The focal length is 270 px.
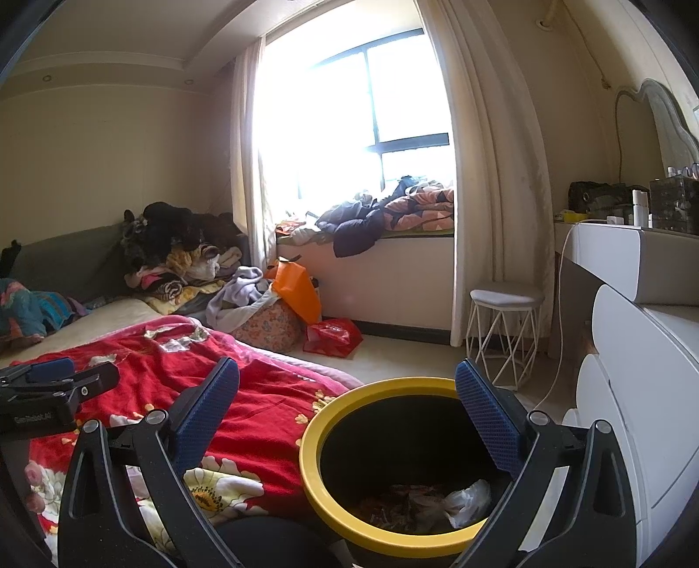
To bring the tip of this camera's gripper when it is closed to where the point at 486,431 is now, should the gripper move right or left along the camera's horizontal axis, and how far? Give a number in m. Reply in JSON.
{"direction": "right", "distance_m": 0.050}

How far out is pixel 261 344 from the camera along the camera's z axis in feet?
5.093

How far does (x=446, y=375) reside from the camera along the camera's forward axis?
1214mm

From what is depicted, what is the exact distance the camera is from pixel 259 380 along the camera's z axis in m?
0.443

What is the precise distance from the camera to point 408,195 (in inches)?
57.80

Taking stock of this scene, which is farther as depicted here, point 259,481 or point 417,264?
point 417,264

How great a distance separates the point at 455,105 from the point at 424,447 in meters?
1.345

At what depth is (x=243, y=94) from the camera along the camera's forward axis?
1.706m

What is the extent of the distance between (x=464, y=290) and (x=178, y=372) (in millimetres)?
1153

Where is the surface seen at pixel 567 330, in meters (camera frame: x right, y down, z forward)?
(1.134, 0.225, 1.023)

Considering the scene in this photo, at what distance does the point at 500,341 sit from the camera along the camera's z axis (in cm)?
125.1

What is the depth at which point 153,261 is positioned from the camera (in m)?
1.461

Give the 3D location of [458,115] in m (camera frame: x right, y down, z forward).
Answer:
(0.522, -0.811, 1.002)

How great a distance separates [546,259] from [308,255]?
4.976 ft

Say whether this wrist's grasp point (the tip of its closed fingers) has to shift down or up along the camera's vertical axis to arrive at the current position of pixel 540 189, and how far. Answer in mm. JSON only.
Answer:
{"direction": "up", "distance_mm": 497}

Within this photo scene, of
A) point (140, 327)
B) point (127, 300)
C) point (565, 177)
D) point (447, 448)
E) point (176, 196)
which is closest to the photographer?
point (447, 448)

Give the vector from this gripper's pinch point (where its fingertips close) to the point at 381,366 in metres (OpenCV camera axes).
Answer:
(0.182, 0.395, 1.272)

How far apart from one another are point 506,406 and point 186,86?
3470 mm

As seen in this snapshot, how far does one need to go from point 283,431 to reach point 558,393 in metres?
1.182

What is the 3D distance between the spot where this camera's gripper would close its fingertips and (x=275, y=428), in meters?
0.253

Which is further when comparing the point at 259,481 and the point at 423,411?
the point at 423,411

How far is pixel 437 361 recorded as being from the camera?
1358mm

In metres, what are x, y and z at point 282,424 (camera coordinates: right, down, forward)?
(-0.088, 0.185, 0.319)

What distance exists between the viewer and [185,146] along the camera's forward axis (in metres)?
2.181

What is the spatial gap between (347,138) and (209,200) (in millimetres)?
1594

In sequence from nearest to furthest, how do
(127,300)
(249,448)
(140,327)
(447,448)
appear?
(249,448) < (447,448) < (140,327) < (127,300)

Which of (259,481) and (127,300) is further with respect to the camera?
(127,300)
